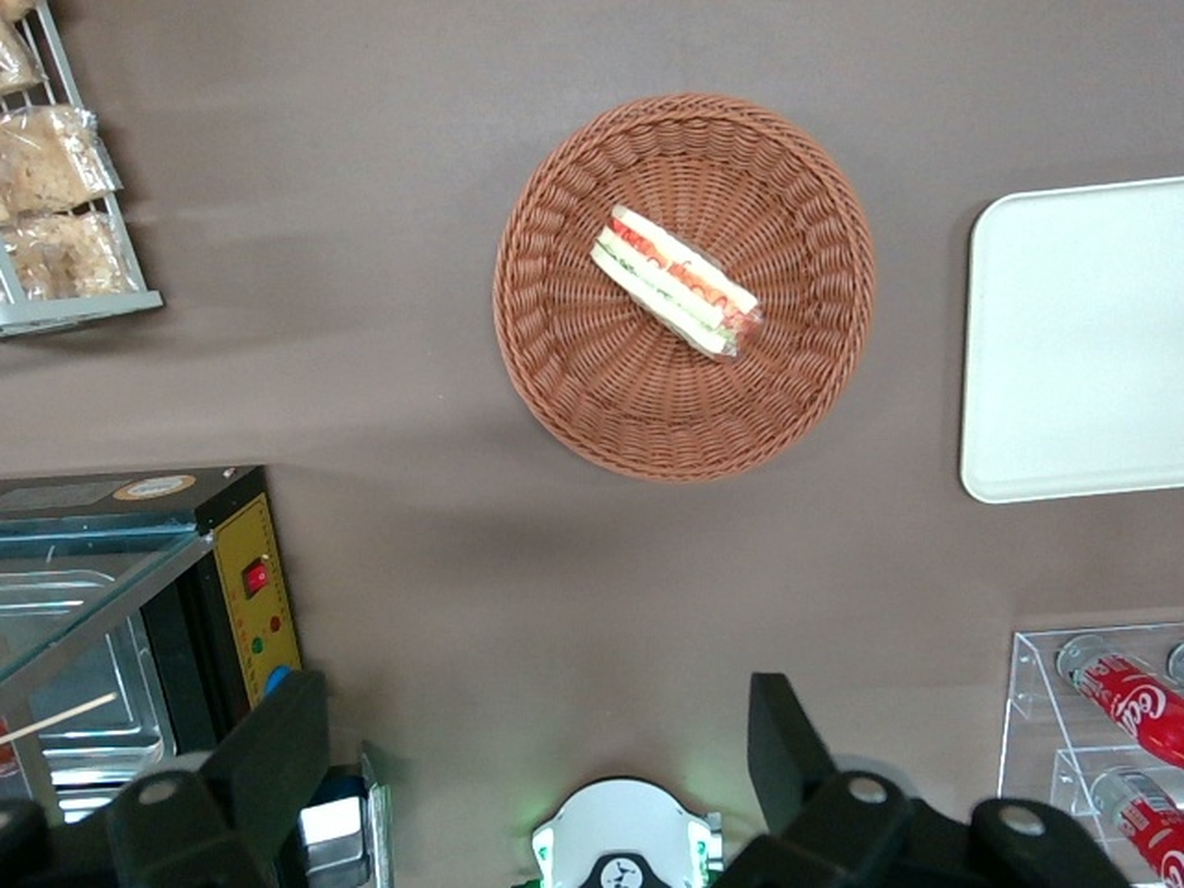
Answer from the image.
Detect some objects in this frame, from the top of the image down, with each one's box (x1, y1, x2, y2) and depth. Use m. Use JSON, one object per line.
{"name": "gray wire rack", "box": [0, 0, 163, 339], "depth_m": 0.466}
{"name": "round wicker basket", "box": [494, 94, 875, 481], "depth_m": 0.567}
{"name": "packaged bread", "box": [0, 105, 118, 224], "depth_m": 0.542}
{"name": "white rectangular tray", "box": [962, 178, 1184, 503], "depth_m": 0.618}
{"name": "packaged bread", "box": [592, 205, 764, 361], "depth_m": 0.519}
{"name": "packaged bread", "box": [4, 213, 133, 300], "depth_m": 0.555}
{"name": "black yellow toaster oven", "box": [0, 466, 300, 821], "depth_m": 0.555}

